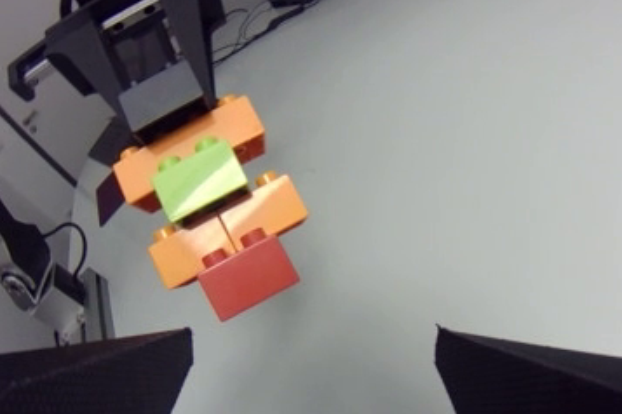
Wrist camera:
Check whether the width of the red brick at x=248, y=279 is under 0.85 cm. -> No.
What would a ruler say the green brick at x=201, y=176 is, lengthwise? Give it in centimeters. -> 3.1 cm.
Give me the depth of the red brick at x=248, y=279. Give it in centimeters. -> 13.4 cm.
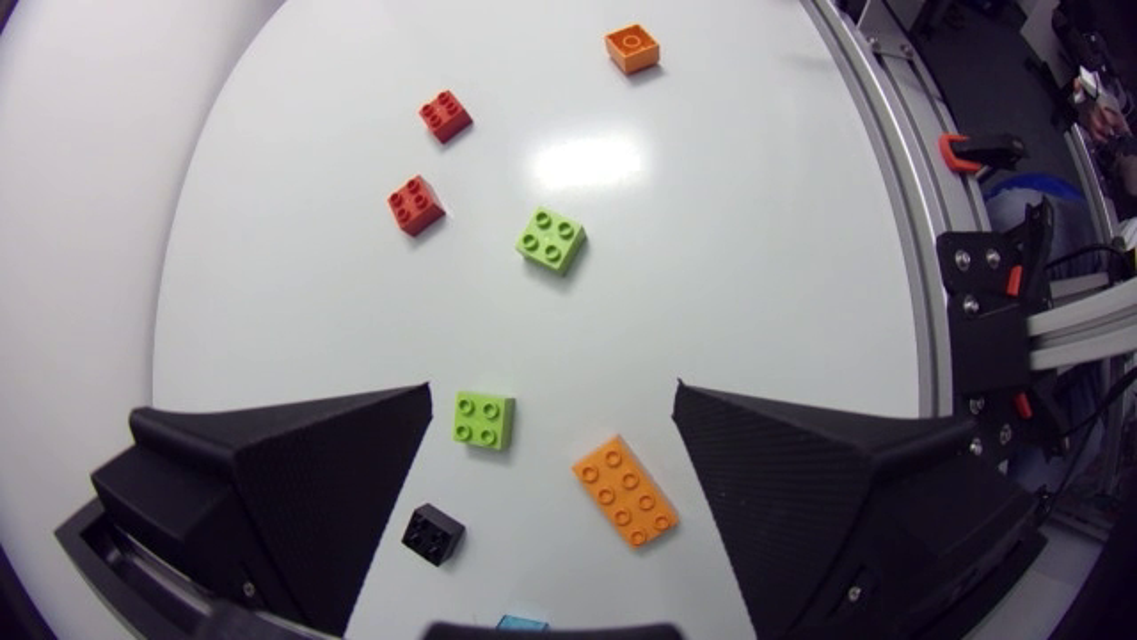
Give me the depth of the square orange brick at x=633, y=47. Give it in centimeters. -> 26.2 cm.
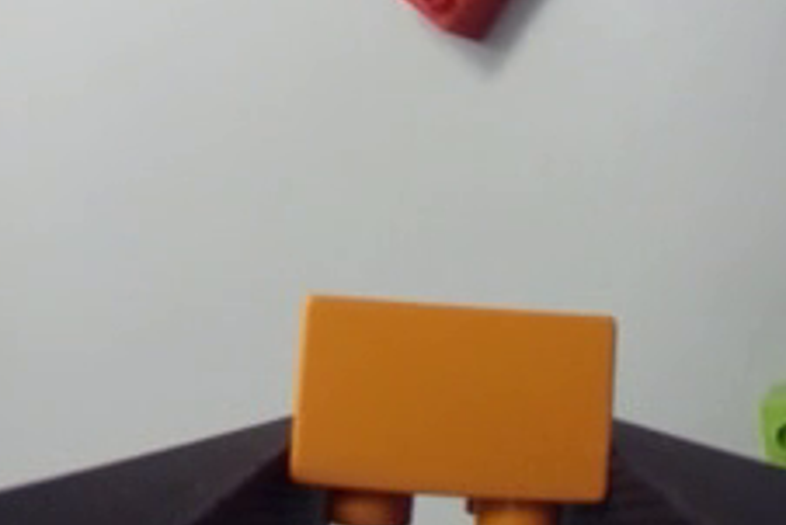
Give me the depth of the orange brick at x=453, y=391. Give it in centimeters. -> 7.6 cm.
